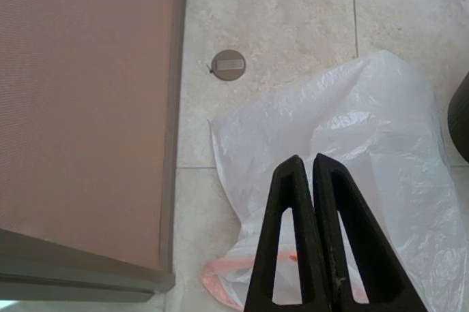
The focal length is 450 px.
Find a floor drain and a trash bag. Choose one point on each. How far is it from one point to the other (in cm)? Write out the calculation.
Floor drain: pixel (228, 63), depth ≈ 77.9 cm
Trash bag: pixel (352, 114), depth ≈ 58.5 cm
Gap across the image ≈ 21.7 cm
Depth gap = 77.9 - 58.5 = 19.4 cm
Distance = √(gap across the image² + depth gap²) = √(21.7² + 19.4²) = 29.1 cm
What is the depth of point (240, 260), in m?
0.590
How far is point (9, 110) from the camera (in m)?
0.280
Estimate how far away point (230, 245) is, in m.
0.683
